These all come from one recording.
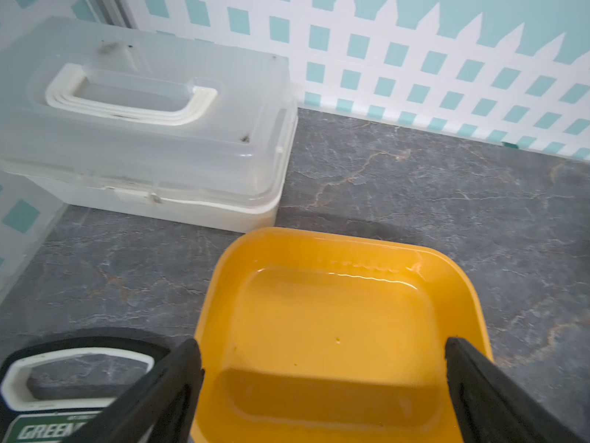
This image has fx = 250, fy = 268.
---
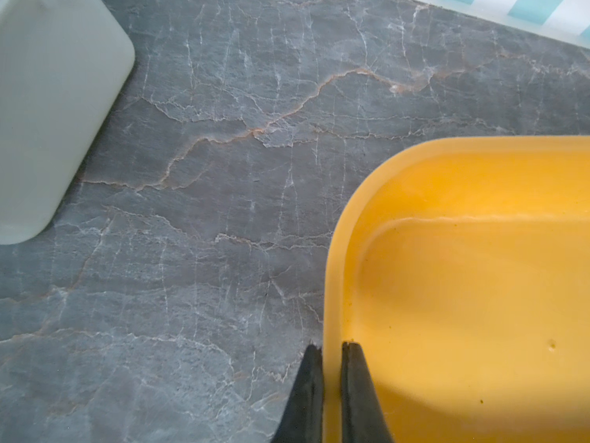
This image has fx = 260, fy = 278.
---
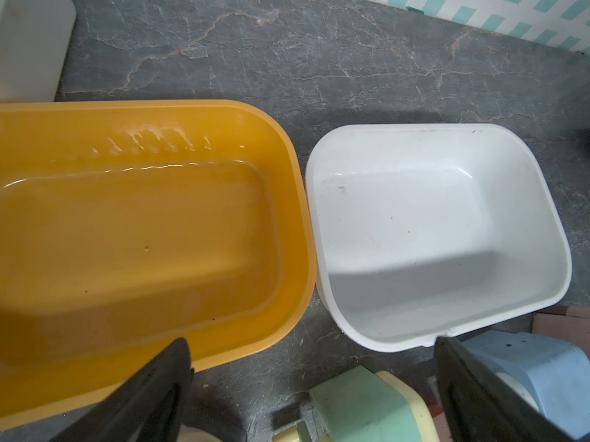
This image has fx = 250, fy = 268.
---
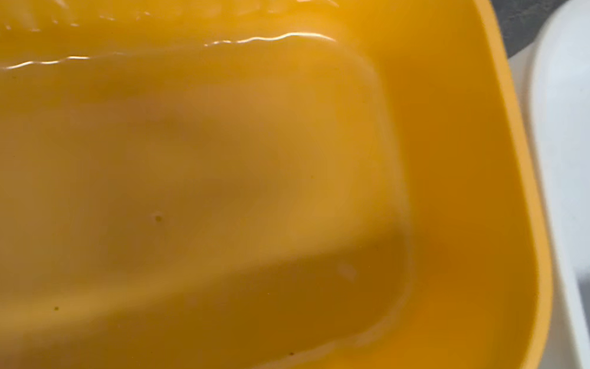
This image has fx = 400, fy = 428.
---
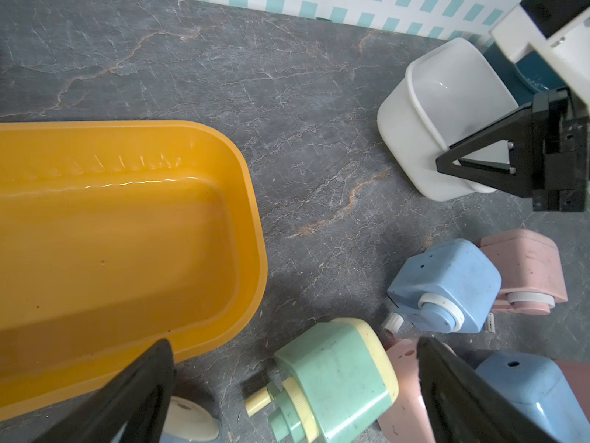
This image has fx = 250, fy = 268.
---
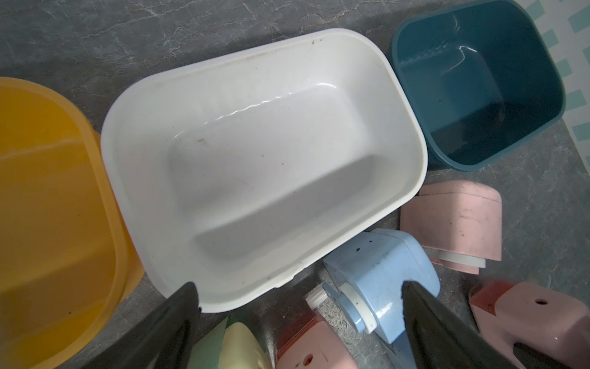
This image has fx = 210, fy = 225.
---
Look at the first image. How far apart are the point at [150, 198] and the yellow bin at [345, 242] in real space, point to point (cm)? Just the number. 19.1
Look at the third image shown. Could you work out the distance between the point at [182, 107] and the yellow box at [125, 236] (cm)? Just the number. 10.9
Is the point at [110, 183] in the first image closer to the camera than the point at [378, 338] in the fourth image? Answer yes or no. No.
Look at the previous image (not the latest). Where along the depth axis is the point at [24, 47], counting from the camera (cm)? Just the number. 24.6
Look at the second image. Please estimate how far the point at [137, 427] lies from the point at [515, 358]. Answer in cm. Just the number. 20.3
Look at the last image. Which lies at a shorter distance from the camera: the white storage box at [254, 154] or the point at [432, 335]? point at [432, 335]
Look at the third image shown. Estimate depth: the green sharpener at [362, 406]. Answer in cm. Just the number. 15.6
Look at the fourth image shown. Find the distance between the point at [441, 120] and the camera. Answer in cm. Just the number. 16.0
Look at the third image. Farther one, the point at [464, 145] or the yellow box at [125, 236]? point at [464, 145]
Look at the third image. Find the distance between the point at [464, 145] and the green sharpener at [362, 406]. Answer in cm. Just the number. 24.4
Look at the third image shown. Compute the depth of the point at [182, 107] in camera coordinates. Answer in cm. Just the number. 17.8
